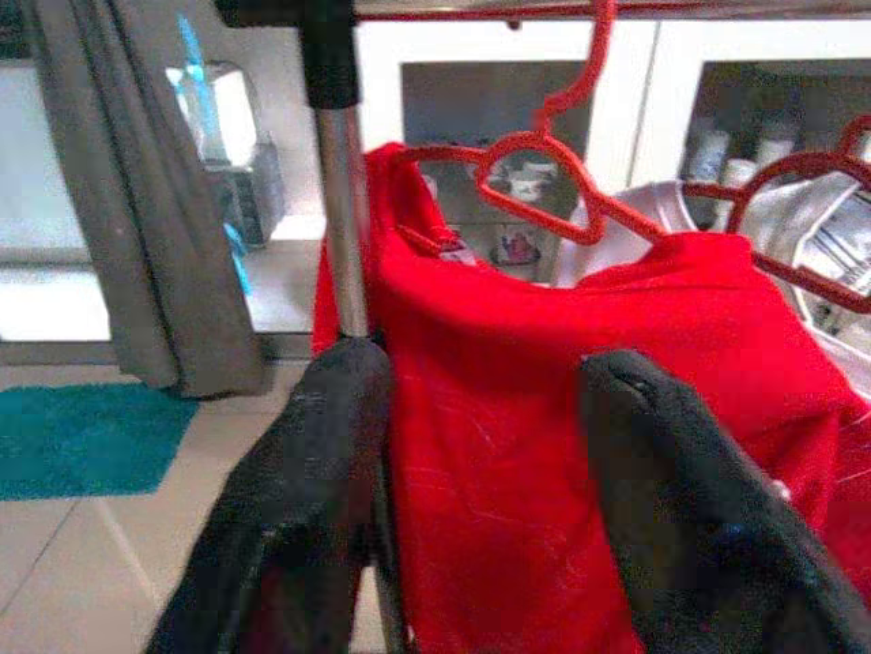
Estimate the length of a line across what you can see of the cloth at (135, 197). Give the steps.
Actual size ≈ 23.4 cm
Endpoints: (77, 215), (206, 176)
Size in pixels = √((206 − 77)² + (215 − 176)²) = 135 px
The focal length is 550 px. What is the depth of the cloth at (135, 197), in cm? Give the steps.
Distance = focal length × actual size / size in pixels = 550 × 23.4 / 135 = 95.3 cm
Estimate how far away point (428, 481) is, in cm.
30.9
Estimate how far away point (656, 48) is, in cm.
62.1
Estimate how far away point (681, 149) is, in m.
0.692
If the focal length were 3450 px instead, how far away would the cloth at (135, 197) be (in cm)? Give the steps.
Distance = focal length × actual size / size in pixels = 3450 × 23.4 / 135 = 598.0 cm
